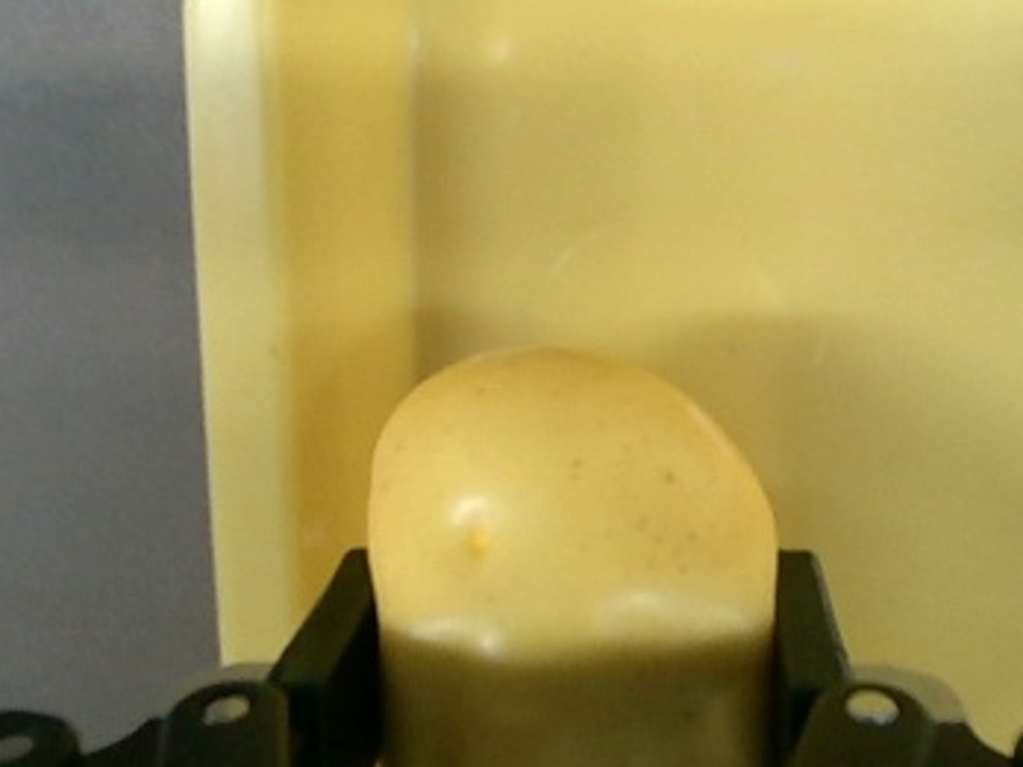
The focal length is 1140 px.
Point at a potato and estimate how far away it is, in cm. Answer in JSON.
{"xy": [568, 600], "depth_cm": 12.4}
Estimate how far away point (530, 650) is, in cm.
12.3
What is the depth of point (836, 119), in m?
0.19
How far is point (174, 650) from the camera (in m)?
0.22
